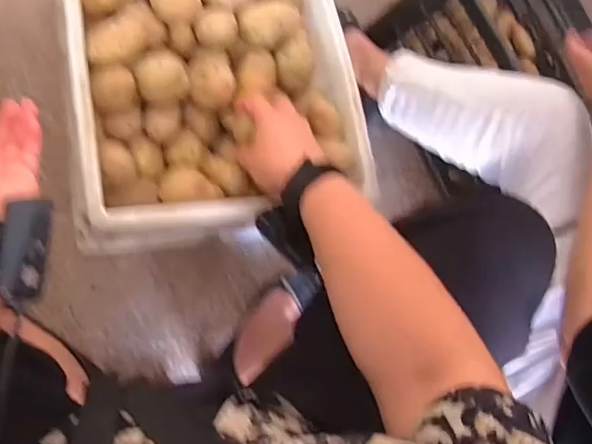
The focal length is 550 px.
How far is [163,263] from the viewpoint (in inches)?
30.35

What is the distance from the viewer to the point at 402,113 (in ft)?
2.572

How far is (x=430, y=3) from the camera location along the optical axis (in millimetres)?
816

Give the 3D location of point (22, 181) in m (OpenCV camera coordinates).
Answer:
(-0.220, -0.033, 0.404)

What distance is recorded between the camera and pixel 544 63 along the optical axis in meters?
1.015

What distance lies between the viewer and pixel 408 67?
76.2 cm

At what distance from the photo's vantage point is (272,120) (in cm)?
51.6

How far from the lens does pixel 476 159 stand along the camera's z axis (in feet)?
2.267

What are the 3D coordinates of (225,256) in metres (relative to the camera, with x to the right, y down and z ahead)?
(-0.102, 0.050, 0.795)

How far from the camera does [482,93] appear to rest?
63.9cm

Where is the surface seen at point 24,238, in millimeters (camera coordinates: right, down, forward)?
(-177, 12, 328)

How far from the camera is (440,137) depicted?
73.5 centimetres
